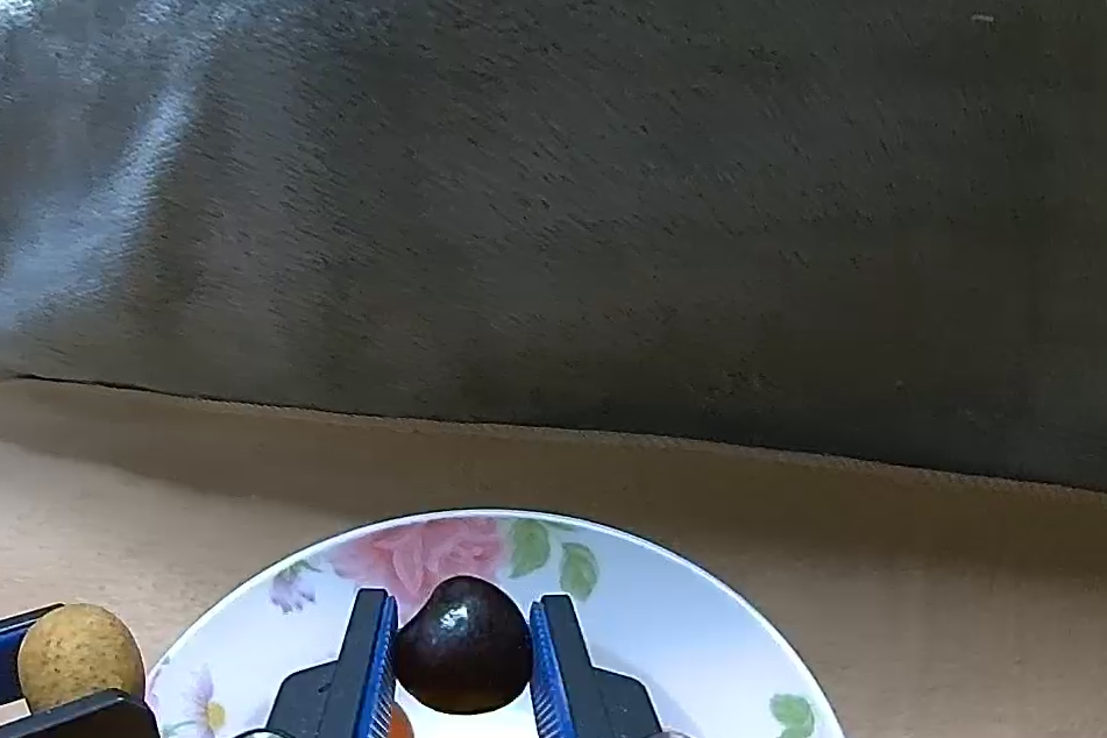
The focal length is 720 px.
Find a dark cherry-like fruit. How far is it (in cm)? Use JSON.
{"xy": [463, 645], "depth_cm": 11.3}
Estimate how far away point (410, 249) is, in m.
0.17
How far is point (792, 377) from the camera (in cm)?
17.2
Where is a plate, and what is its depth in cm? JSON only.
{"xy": [717, 619], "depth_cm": 15.3}
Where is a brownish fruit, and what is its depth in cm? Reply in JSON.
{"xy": [79, 657], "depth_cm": 11.9}
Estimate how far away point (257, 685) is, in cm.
17.6
